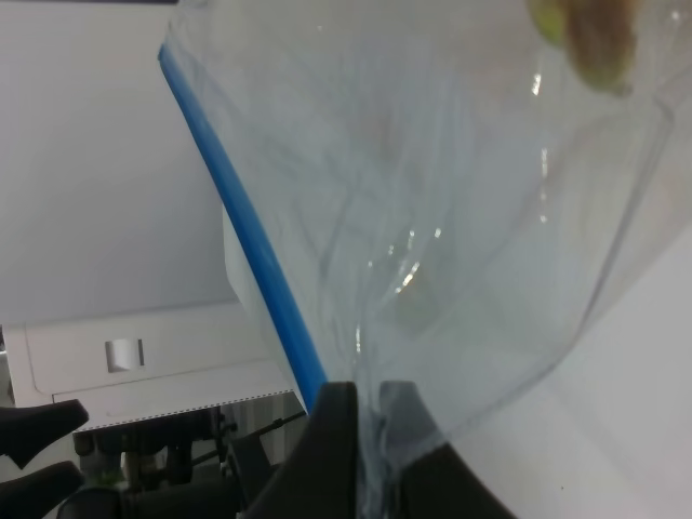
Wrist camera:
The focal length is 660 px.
Of the point at column 213, row 337 and the point at column 323, row 426, the shallower in depth is the point at column 323, row 426.
Along the camera's viewing axis, the point at column 69, row 384 is 1.2 meters out.
From the lens, the point at column 636, row 462 is about 0.2 meters away.
The point at column 172, row 374 has a depth from the camera of 1.3 meters.
